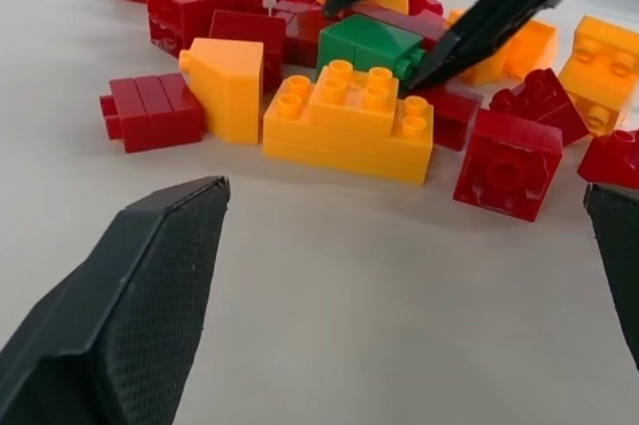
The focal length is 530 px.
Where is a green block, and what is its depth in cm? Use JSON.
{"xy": [368, 47], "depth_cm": 22.4}
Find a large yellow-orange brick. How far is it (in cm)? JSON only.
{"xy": [349, 119], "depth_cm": 19.5}
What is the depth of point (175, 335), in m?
0.074
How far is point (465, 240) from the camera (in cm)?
18.4
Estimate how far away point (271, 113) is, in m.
0.199
